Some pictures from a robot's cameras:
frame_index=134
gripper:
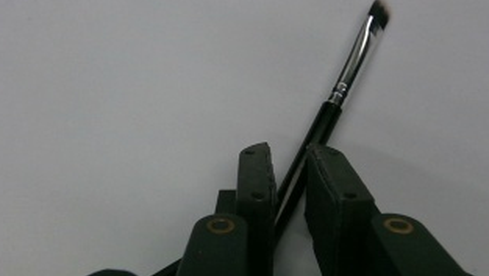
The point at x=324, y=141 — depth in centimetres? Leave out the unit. 11.7
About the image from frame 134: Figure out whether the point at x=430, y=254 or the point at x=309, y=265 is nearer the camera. point at x=430, y=254
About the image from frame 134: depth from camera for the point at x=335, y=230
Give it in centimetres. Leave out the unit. 7.2
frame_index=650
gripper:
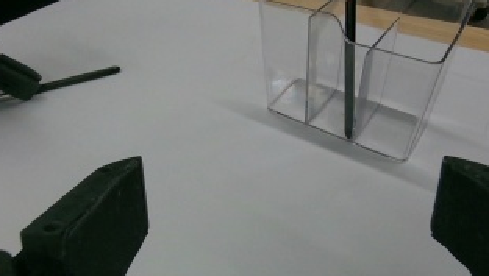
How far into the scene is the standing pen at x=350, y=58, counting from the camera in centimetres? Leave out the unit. 21.8
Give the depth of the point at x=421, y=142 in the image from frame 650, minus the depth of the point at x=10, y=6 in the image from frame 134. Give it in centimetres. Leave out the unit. 11.0
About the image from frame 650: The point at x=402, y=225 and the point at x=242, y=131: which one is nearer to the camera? point at x=402, y=225
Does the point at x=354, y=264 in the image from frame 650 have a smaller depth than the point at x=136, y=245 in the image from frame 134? No.
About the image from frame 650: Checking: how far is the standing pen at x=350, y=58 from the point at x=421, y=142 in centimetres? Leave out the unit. 9.8
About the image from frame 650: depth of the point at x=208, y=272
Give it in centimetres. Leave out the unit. 20.2
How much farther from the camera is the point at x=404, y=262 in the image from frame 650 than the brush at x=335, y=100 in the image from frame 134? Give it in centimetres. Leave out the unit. 6.9
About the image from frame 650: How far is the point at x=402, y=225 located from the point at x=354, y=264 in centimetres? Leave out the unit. 4.3
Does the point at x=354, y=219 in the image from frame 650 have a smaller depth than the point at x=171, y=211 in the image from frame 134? No.
